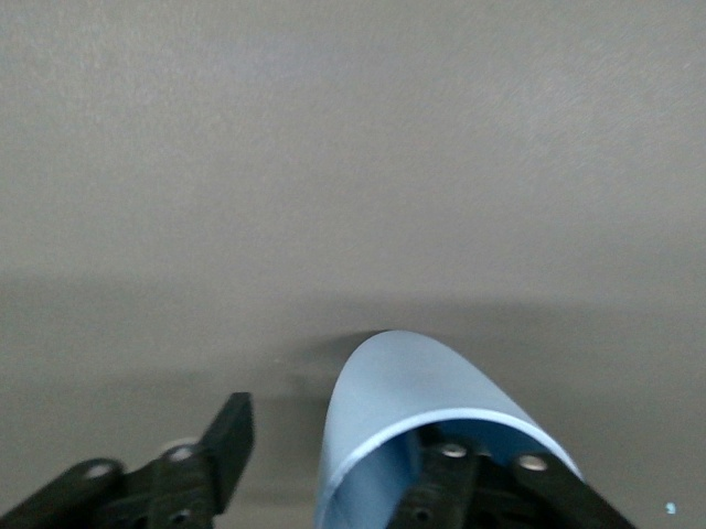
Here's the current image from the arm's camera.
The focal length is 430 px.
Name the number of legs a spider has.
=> A spider has eight legs.
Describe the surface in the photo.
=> It is a plain, smooth grey surface with soft shadows.
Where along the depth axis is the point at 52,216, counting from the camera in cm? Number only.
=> 19.1
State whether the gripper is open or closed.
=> Open
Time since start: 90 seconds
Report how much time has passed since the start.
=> 90 seconds
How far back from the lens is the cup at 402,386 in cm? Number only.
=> 14.0
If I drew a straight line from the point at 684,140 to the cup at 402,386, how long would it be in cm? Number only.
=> 18.9
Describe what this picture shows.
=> A black two-fingered gripper is spread apart over a plain grey surface, with one finger inside a light blue cup.
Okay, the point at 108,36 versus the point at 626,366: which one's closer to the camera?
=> point at 108,36
